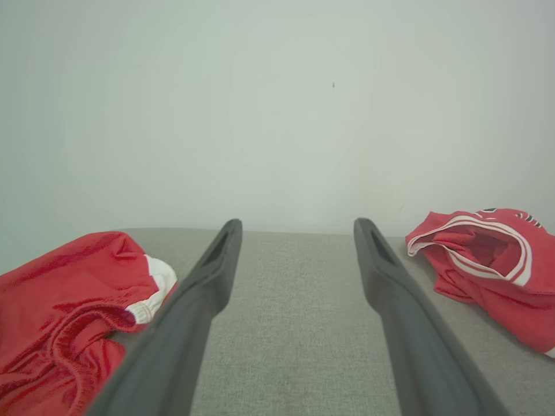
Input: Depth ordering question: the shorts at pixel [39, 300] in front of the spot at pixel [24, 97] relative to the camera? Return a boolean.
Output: True
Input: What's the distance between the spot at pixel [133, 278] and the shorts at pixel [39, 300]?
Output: 8.5 cm
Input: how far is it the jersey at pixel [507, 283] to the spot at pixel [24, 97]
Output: 85.0 cm
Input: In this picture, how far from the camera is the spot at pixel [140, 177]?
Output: 62.1 cm
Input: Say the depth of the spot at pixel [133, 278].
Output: 31.9 cm
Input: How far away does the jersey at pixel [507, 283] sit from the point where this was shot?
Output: 26.2 cm
